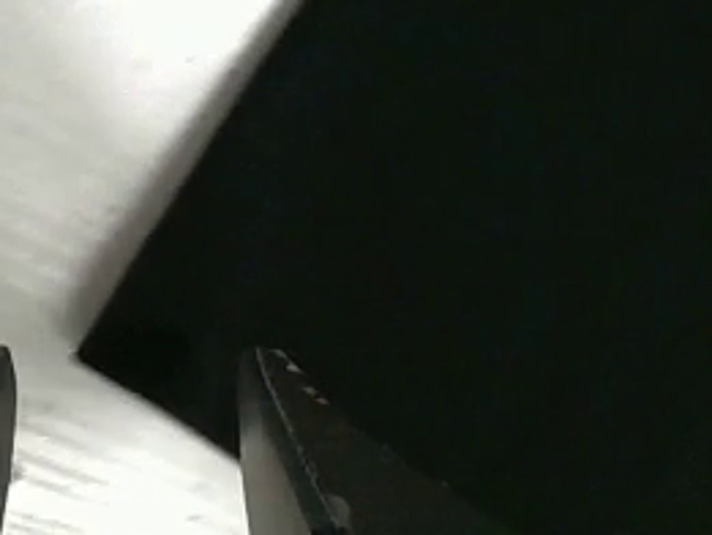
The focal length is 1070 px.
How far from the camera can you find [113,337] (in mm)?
166

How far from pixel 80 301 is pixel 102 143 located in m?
0.025

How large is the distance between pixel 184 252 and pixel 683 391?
0.117 metres

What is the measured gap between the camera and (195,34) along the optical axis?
0.160 meters

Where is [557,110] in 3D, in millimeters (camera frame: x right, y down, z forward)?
(35, -28, 198)

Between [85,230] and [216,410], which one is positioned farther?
[216,410]

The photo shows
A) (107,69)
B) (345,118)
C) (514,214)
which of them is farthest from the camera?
(514,214)

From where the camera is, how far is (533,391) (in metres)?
0.214

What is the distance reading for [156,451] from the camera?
176mm

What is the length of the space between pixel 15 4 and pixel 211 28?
0.101ft

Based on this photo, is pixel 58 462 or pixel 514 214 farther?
pixel 514 214

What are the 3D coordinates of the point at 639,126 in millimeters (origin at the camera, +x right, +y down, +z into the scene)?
(51, -26, 209)

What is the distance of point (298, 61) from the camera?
17.0 cm

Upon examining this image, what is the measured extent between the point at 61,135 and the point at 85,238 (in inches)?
0.65

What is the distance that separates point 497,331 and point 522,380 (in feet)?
0.042

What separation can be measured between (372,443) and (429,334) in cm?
9.2

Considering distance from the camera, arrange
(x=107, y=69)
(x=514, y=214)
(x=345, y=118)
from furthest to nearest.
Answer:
1. (x=514, y=214)
2. (x=345, y=118)
3. (x=107, y=69)

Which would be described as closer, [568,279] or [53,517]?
[53,517]

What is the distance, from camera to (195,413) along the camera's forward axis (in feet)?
0.580

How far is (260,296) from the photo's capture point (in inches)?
6.99

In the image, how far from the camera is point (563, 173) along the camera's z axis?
0.666 feet

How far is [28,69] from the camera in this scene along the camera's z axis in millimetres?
148

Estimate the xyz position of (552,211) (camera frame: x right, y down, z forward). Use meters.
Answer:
(0.035, -0.010, 0.204)
